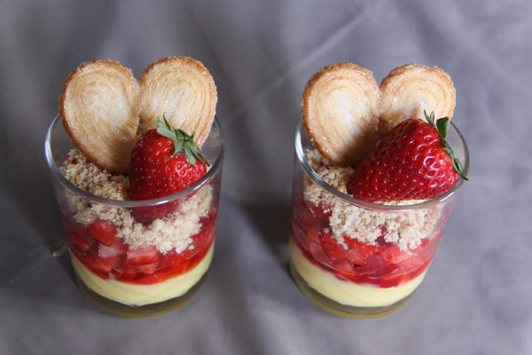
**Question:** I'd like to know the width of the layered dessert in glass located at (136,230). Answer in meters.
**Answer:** ~0.080 m.

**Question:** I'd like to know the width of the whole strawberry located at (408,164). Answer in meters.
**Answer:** ~0.031 m.

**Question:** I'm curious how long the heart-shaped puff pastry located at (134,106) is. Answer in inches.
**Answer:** ~2.6 in.

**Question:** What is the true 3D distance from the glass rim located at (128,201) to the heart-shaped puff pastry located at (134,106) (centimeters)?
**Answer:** ~5.0 cm.

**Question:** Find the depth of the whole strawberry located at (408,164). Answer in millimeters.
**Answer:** ~404 mm.

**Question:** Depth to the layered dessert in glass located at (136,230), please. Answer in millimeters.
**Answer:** ~411 mm.

